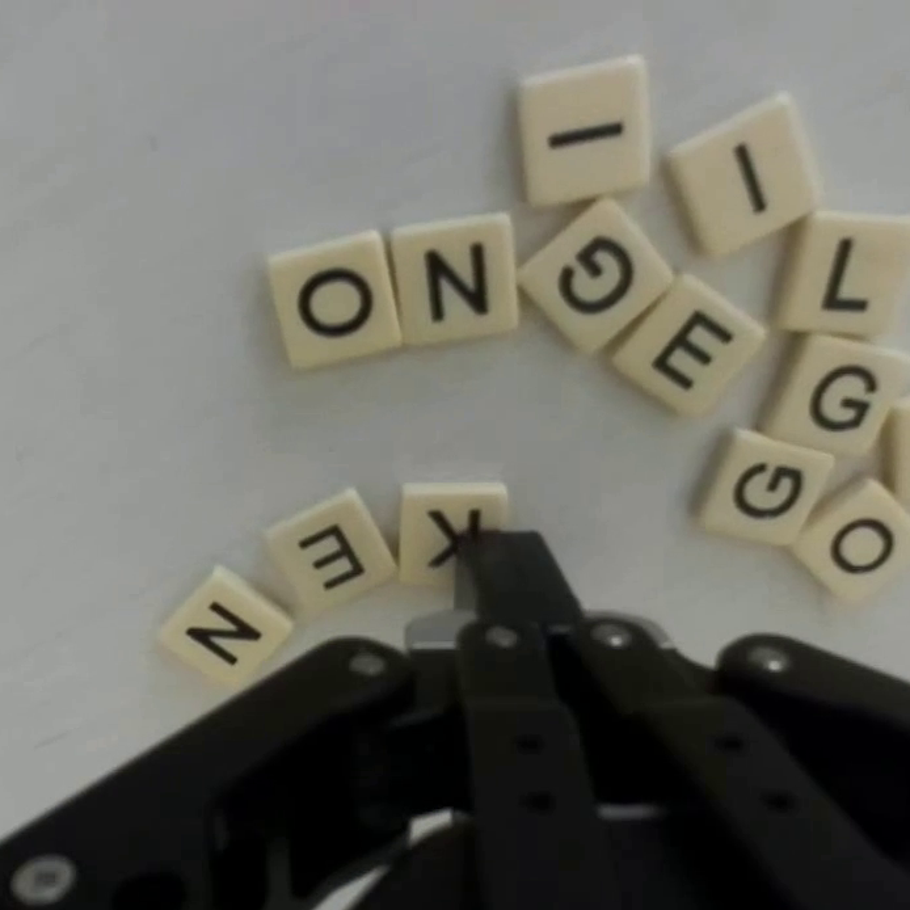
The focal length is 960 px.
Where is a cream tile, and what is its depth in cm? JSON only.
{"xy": [744, 168], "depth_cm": 14.6}
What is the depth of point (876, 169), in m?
0.15
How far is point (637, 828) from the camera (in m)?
0.10
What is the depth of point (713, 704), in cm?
10.5
